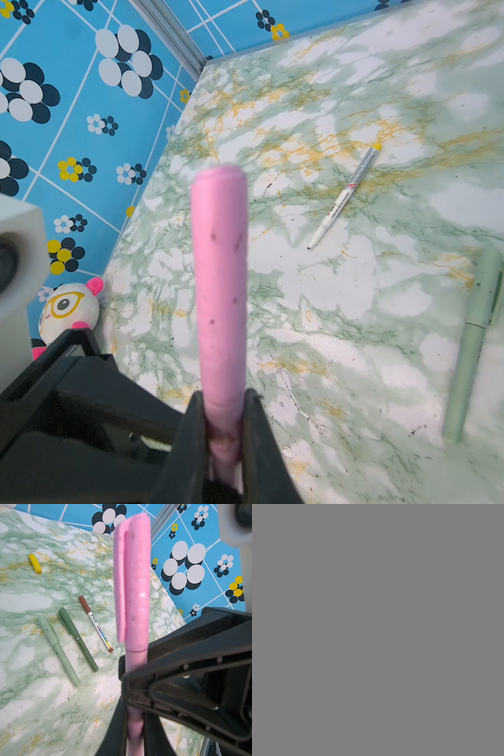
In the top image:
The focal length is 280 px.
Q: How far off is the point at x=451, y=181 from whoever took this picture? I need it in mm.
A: That's 278 mm.
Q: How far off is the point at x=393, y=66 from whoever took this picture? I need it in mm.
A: That's 353 mm.
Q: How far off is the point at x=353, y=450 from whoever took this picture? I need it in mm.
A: That's 246 mm.
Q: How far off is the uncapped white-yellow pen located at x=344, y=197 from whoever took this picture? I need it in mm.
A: That's 318 mm.
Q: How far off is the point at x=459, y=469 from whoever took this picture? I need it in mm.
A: That's 214 mm.
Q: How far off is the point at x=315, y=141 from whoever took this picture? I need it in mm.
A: That's 378 mm.
